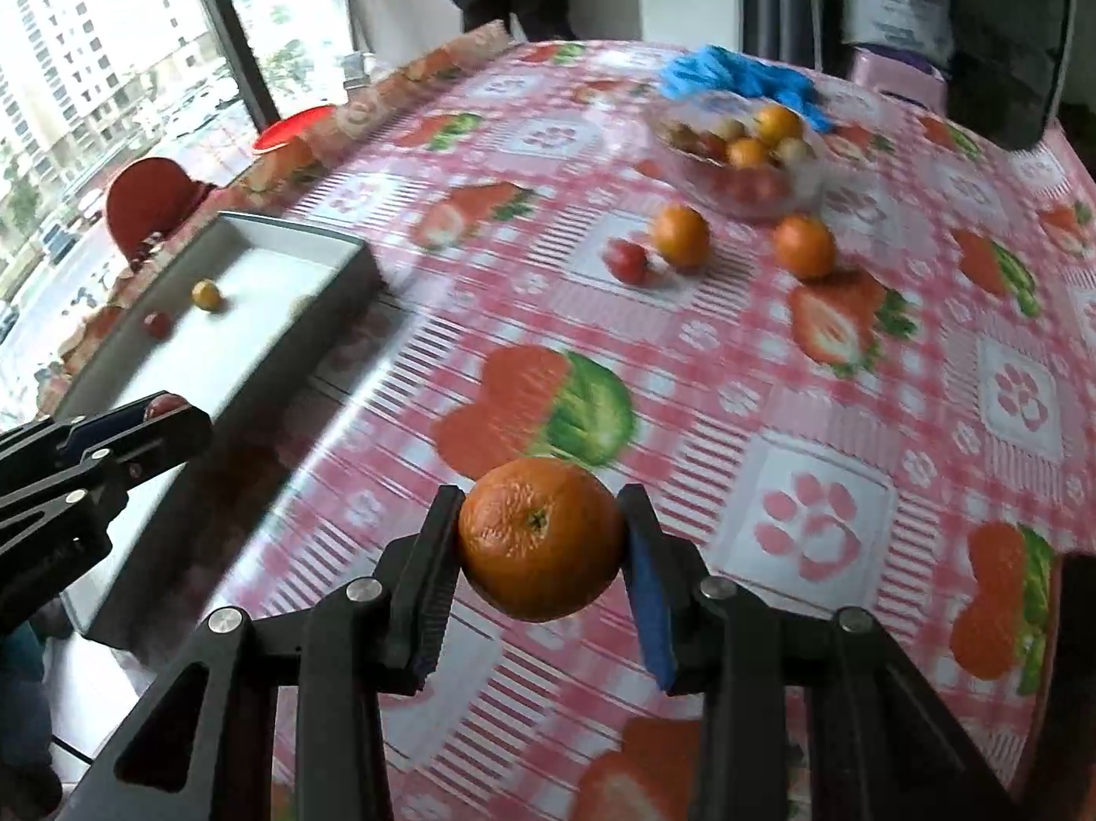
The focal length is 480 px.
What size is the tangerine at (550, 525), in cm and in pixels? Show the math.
True size ≈ 3.6 cm
Endpoints: (480, 596), (597, 479)
Size in the image = √((597 - 480)² + (596 - 479)²) = 165 px
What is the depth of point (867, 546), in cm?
15.4
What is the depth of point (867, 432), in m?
0.182
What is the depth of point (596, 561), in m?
0.095
